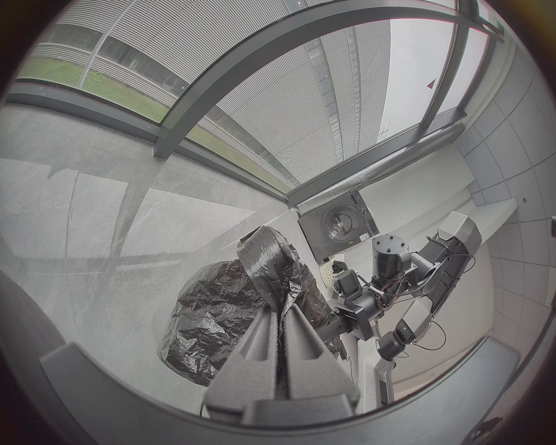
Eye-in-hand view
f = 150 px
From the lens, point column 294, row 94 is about 23.6 in away.
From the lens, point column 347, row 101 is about 28.1 in away.
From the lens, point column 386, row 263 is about 7.5 in away.
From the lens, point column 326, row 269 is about 68.1 in away.
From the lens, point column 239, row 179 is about 40.5 in away.
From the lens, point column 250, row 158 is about 38.1 in away.
